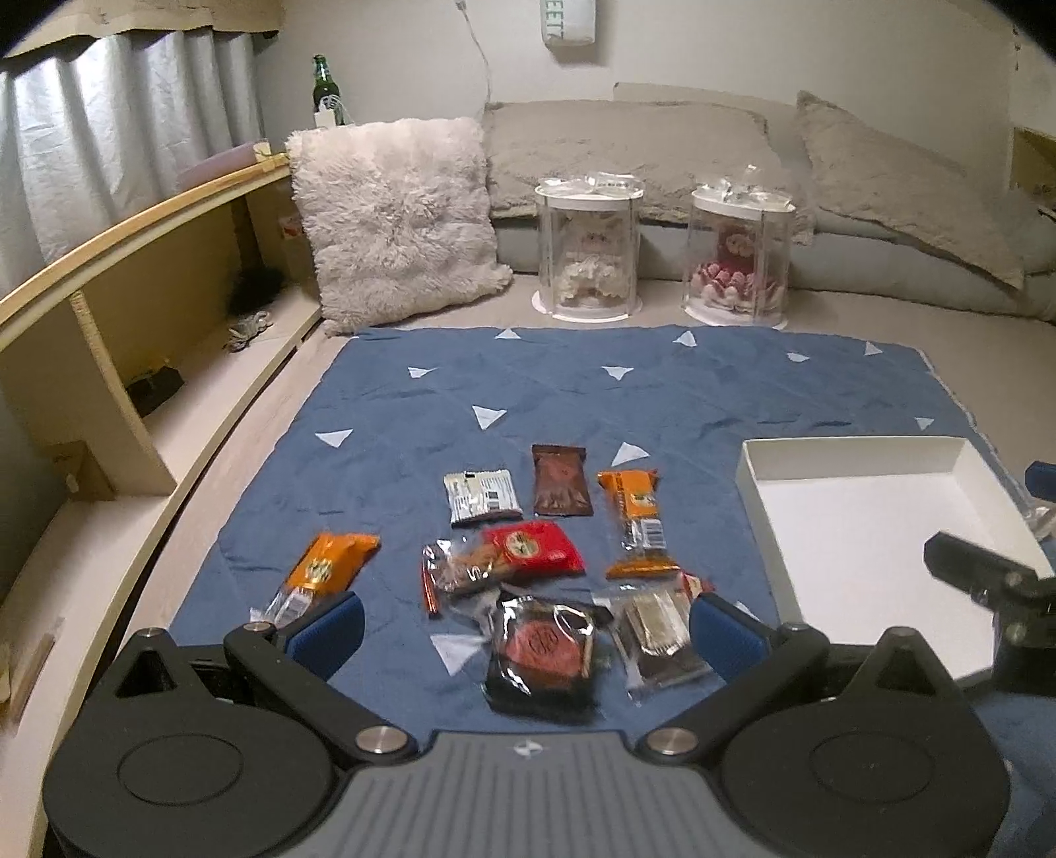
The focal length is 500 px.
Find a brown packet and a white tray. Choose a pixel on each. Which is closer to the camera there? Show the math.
Brown packet: pixel (562, 493), depth ≈ 47.4 cm
White tray: pixel (841, 513), depth ≈ 42.6 cm
Compare the depths: 42.6 < 47.4
Answer: white tray
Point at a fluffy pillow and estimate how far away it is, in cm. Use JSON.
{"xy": [390, 200], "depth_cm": 67.1}
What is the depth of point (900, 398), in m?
0.56
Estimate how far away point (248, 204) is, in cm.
82.3
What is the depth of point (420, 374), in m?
0.63
